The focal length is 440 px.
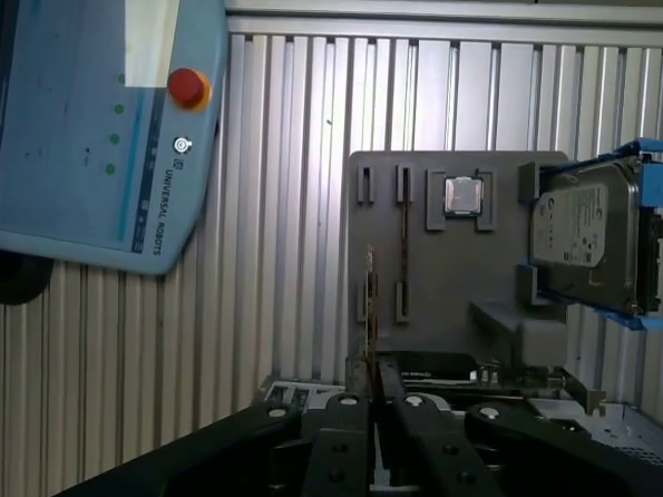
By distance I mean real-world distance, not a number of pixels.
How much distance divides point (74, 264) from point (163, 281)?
0.092 meters

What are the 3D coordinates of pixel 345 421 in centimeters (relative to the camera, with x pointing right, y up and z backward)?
(0.4, -4.2, -10.7)

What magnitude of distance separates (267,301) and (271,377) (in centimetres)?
7.6

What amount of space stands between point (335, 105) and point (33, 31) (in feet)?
0.951

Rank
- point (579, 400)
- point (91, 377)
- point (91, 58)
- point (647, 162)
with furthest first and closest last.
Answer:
point (91, 377), point (91, 58), point (579, 400), point (647, 162)

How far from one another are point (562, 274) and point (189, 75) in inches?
14.02

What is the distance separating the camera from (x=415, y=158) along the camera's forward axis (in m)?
0.417

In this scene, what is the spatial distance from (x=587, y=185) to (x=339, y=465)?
0.309m

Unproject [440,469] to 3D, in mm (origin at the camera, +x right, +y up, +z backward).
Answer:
(21, -43, -84)

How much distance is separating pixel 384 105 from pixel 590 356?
1.039 feet

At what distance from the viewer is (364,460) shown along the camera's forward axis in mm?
88

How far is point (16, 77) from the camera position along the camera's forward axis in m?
0.415

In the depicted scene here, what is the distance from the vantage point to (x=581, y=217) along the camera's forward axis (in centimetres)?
32.6

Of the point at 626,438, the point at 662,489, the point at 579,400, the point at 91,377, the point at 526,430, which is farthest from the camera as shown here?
the point at 91,377

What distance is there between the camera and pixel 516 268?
41.6 centimetres

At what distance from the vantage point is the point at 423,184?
41.4 cm

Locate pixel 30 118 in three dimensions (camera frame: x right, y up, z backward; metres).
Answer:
(-0.283, 0.122, -0.415)

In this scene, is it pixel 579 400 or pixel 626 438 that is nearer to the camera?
pixel 579 400

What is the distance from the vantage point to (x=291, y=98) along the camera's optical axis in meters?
0.429

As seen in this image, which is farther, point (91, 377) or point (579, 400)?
point (91, 377)

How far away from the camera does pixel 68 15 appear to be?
1.343 ft

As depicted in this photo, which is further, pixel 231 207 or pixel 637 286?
pixel 231 207

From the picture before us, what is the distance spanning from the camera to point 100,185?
0.413 metres
